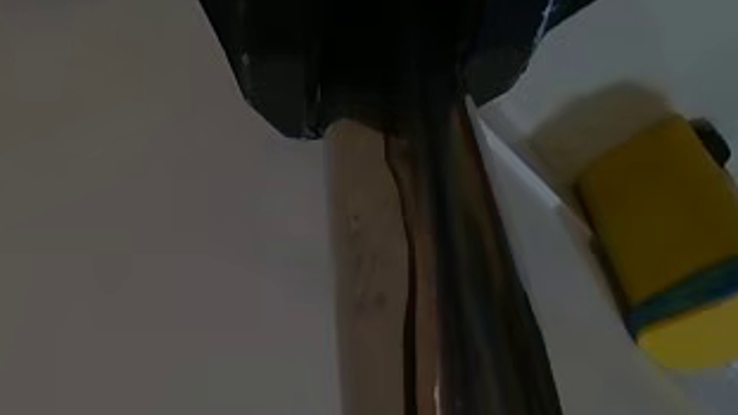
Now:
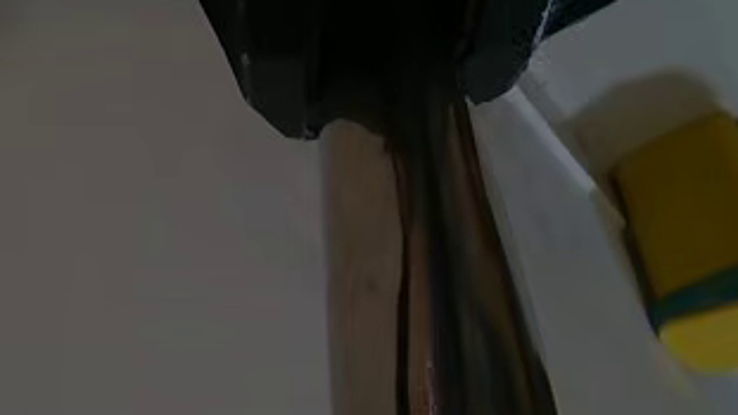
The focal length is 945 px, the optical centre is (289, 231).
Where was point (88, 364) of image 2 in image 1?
out of view
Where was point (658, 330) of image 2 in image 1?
[636, 337]
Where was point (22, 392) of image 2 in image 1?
out of view
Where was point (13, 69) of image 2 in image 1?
out of view
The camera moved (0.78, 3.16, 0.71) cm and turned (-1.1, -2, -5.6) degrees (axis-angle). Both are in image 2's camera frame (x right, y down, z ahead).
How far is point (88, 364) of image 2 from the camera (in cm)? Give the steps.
In image 1: out of view, so can't triangulate
Depth ≈ 34.9 cm
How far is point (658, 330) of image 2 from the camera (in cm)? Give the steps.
In image 1: (636, 337)
Lens distortion: small
Corrected for the turn = (636, 337) rotated by (1.1, 2, 5.6) degrees = (662, 355)
Disparity in y = 355 - 330 = 25 px
Pixels from centre = 355 - 231 = 124 px
Depth = (focal length × move down - pixels from centre × move ahead) / disparity = (945 × 3.16 - 124 × 0.71) / 25 = (2986.2 - 88.04) / 25 = 2898.16 / 25 = 115.9 cm
